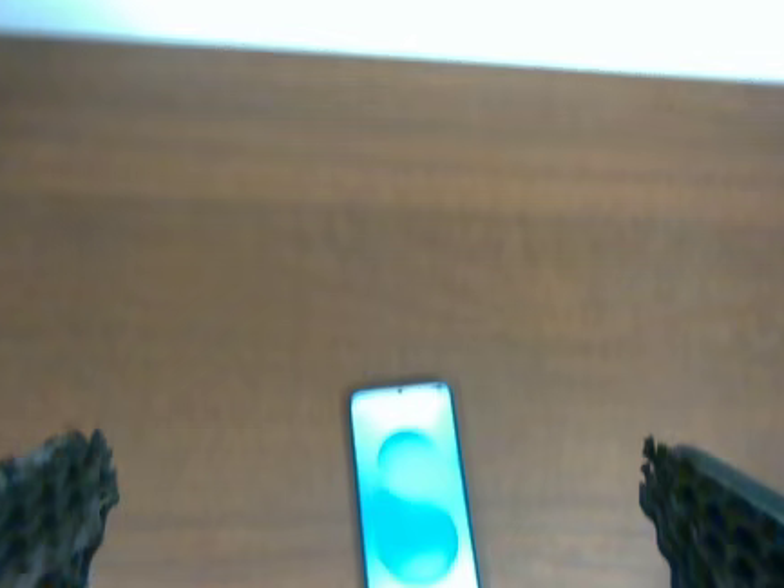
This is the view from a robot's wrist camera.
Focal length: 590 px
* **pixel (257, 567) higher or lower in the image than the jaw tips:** lower
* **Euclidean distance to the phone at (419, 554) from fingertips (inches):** 13
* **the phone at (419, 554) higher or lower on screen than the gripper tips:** lower
